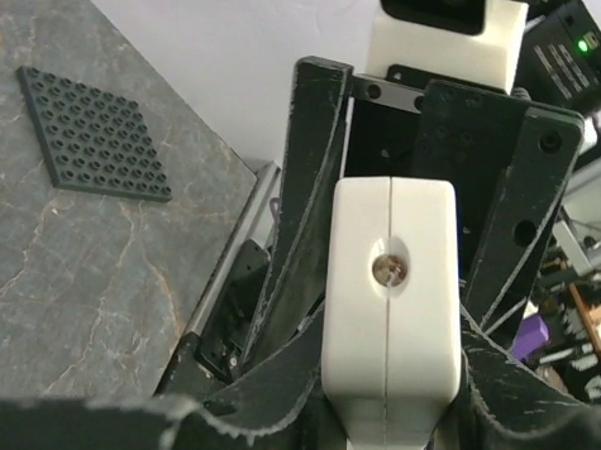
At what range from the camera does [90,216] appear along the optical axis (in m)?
0.53

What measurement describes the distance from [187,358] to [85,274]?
0.376 feet

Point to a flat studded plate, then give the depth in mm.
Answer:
(98, 137), 573 mm

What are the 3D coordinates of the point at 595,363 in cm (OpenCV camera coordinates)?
(194.6, 92.6, 332.8)

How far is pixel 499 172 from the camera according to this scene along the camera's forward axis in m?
0.19

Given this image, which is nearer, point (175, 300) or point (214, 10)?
point (175, 300)

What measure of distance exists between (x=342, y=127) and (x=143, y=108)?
0.53m

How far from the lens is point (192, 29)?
773 mm

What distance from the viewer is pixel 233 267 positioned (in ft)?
2.10

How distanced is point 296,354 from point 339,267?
0.03 m

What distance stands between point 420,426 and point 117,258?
0.47 m

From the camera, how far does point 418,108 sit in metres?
0.21

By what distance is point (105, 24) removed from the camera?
711 millimetres

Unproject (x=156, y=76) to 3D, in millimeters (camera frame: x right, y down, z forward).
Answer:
(-179, -189, 736)

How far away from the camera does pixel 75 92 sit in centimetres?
58.4

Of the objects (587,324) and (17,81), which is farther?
(587,324)

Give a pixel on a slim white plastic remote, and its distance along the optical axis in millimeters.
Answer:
[390, 288], 77 millimeters

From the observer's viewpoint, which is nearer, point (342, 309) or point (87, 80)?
point (342, 309)

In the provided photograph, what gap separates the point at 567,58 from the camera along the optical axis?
0.24m
